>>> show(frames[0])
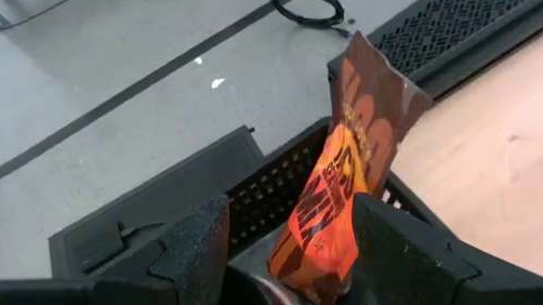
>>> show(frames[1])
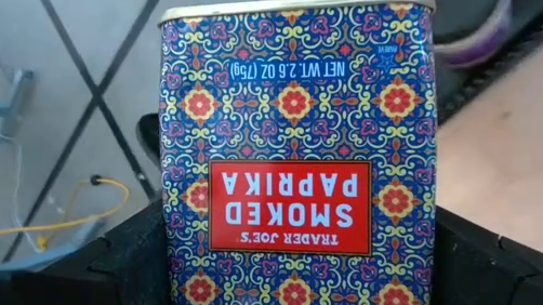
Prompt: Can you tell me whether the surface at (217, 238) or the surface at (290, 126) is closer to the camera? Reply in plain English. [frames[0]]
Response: The surface at (217, 238), I think.

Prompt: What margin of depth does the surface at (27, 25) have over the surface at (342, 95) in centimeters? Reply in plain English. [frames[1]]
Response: About 215.1 cm.

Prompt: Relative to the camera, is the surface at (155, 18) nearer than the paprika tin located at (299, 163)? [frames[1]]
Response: no

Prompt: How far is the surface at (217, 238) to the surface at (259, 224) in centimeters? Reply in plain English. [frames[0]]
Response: Roughly 12.1 cm in a straight line.

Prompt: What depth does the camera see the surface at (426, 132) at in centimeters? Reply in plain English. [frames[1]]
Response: Its depth is about 7.4 cm.

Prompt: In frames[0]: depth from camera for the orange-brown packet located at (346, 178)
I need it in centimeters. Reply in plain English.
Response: Somewhere near 15.0 cm.

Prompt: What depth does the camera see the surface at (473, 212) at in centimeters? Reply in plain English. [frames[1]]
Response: That's 23.9 cm.

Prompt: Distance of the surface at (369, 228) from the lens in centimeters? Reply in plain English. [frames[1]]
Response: Maybe 7.7 cm.

